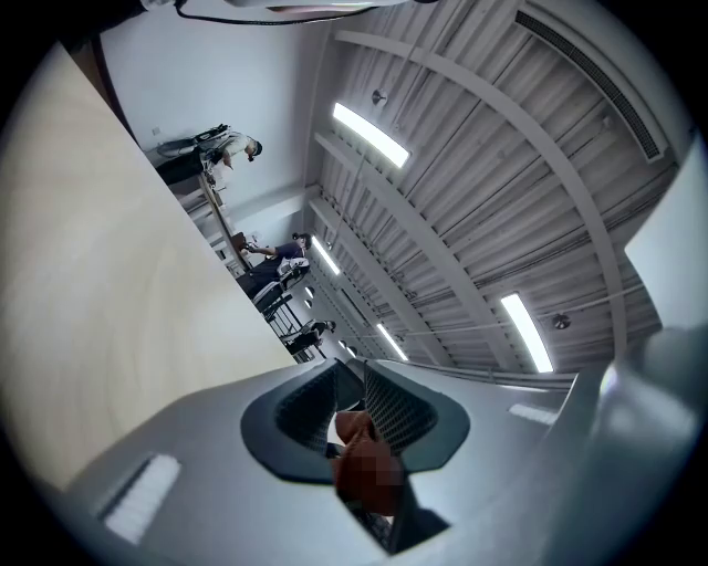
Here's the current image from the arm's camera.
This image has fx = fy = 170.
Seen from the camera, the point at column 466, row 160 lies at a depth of 1399 millimetres.
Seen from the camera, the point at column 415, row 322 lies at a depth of 3566 millimetres.
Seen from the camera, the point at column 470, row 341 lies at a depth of 2747 millimetres.
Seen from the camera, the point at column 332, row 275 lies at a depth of 5052 millimetres.
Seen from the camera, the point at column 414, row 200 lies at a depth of 2242 millimetres.
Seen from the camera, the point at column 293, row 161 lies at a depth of 2887 millimetres.
